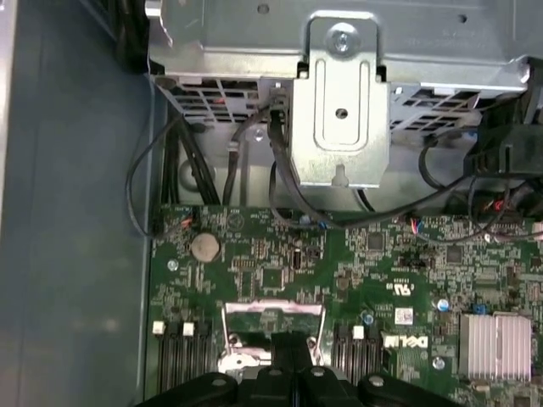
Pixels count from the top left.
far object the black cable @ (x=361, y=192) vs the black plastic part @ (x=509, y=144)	the black cable
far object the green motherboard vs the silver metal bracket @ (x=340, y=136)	the green motherboard
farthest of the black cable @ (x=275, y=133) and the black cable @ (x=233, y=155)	the black cable @ (x=233, y=155)
